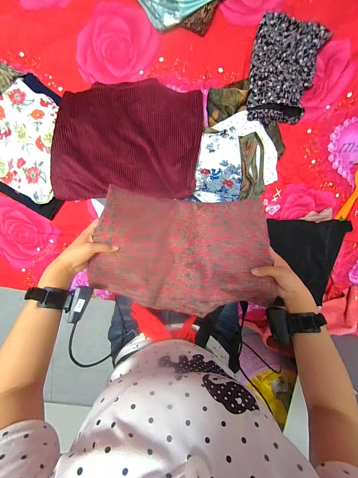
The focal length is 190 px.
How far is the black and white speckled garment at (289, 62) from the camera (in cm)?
53.8
